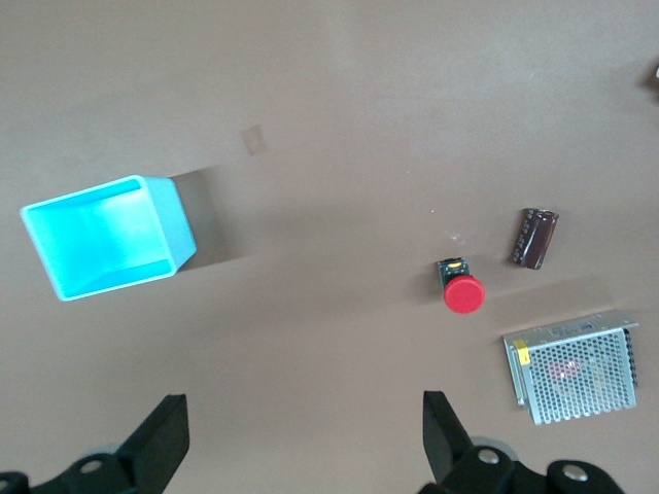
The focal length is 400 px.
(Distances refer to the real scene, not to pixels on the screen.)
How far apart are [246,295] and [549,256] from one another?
0.35m

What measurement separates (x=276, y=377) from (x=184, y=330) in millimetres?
132

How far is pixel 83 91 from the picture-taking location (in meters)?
0.45

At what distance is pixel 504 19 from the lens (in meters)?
0.39

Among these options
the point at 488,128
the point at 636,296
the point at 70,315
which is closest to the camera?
the point at 488,128

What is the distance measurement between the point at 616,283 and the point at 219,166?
0.46 meters

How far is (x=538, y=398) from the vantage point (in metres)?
0.45

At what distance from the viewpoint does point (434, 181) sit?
1.417 ft

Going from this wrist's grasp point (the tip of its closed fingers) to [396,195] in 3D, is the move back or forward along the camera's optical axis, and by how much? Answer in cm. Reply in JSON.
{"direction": "forward", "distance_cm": 27.5}

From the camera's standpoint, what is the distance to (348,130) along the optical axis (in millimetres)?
427

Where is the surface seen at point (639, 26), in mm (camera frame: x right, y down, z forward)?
(290, -213, 376)

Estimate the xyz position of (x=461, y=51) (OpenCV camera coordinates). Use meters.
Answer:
(0.129, -0.200, 0.397)

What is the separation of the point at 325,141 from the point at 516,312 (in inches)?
11.48

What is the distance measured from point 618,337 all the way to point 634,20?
31.1 centimetres

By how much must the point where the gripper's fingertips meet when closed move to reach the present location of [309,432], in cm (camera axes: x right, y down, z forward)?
(-2.1, 18.0, 36.6)

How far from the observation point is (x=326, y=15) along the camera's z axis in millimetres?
401

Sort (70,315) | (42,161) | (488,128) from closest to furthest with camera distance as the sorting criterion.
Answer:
(488,128), (42,161), (70,315)

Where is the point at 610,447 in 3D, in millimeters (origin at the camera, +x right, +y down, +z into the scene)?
(343, 243, 490)

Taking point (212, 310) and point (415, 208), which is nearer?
point (415, 208)

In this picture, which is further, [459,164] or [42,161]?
[42,161]

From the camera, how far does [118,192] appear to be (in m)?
0.46

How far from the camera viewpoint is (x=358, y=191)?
0.44m

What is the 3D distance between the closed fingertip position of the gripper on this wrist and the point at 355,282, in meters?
0.31

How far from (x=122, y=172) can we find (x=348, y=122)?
0.890 feet

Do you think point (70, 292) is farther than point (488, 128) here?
Yes

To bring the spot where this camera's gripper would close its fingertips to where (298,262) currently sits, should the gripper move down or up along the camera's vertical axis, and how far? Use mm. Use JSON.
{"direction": "up", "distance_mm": 49}

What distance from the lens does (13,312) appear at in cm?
53.0
